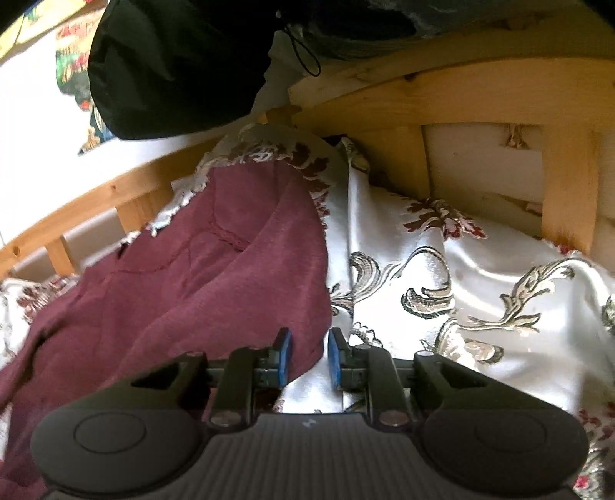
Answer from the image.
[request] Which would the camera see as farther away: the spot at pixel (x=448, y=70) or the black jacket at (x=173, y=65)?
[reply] The black jacket at (x=173, y=65) is further away.
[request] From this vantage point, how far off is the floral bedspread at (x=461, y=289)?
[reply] The floral bedspread at (x=461, y=289) sits about 16.5 cm away.
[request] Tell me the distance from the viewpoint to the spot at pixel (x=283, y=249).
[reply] Roughly 23.4 cm from the viewpoint.
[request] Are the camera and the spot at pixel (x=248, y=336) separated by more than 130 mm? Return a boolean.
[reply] true
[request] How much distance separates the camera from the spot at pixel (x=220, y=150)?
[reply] It's about 37.8 cm away.
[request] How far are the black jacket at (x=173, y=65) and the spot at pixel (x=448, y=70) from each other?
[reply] Roughly 25.7 cm in a straight line.
